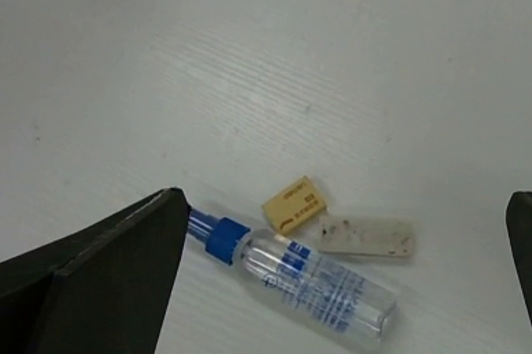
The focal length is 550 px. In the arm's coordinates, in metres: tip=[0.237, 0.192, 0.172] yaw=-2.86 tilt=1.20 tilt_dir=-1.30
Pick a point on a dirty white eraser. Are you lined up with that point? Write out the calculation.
Dirty white eraser: pixel (350, 235)
Spot straight below the gripper: (343, 263)
Gap right in the picture ≈ 0.003 m
Gap up in the picture ≈ 0.015 m
Picture right, in the arm's axes = (cos(yaw), sin(yaw)) = (cos(-2.86), sin(-2.86)) = (-0.961, -0.278)
Picture up, in the arm's axes = (-sin(yaw), cos(yaw)) = (0.278, -0.961)
Move = gap right × picture right + gap up × picture up = 0.003 × (-0.961, -0.278) + 0.015 × (0.278, -0.961) = (0.001, -0.015) m
Goal = tip + move = (0.237, 0.192) + (0.001, -0.015) = (0.238, 0.177) m
Distance to move = √(0.001² + (-0.015)²) = 0.015 m
Lined up (within 0.02 m)? 0.015 < 0.02, so yes
